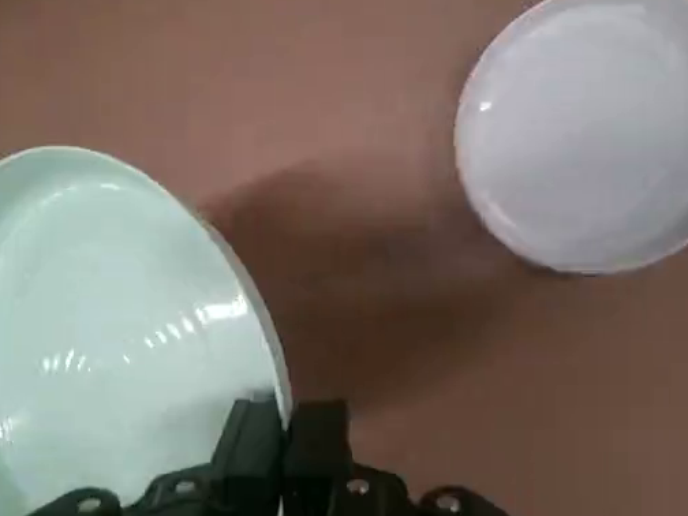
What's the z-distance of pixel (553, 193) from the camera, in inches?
Approx. 14.4 in.
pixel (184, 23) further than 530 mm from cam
No.
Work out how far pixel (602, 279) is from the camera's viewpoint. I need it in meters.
Approx. 0.374 m.
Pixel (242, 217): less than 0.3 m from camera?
No.
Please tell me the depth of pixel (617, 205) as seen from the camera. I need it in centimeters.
Approx. 36.3 cm.
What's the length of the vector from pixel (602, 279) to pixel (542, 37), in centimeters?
Approx. 16.9 cm.
